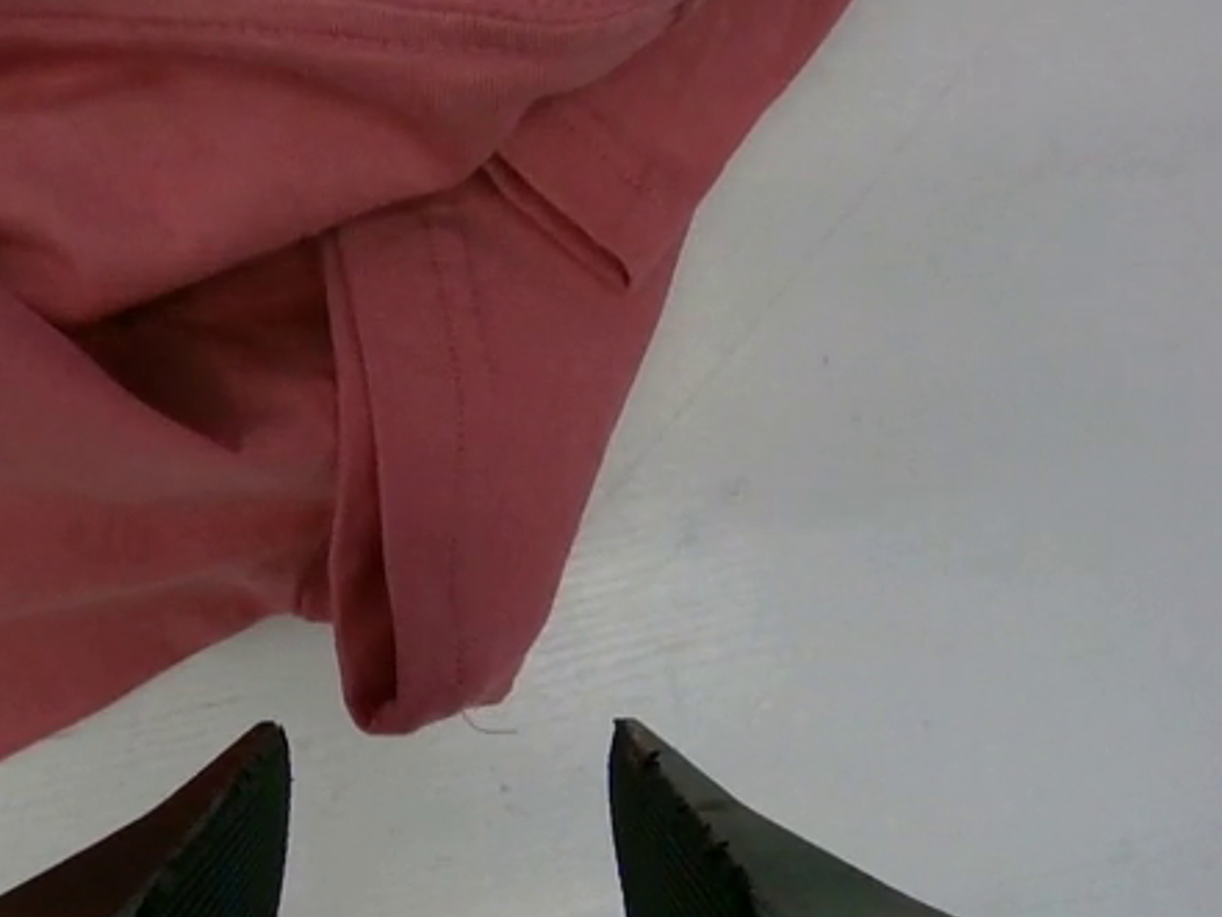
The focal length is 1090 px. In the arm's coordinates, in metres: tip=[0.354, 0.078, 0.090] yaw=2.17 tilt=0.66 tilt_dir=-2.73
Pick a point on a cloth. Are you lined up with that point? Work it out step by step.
Cloth: pixel (62, 306)
Spot straight below the gripper: (427, 660)
Offset right in the picture ≈ -0.055 m
Offset up in the picture ≈ 0.057 m
Picture right, in the arm's axes = (cos(yaw), sin(yaw)) = (cos(2.17), sin(2.17)) = (-0.564, 0.826)
Picture up, in the arm's axes = (-sin(yaw), cos(yaw)) = (-0.826, -0.564)
Move = offset right × picture right + offset up × picture up = -0.055 × (-0.564, 0.826) + 0.057 × (-0.826, -0.564) = (-0.016, -0.078) m
New position = tip + move = (0.354, 0.078) + (-0.016, -0.078) = (0.338, 0.000) m
Distance to move = √((-0.016)² + (-0.078)²) = 0.080 m
Lined up (within 0.02 m)? 0.080 ≥ 0.02, so no
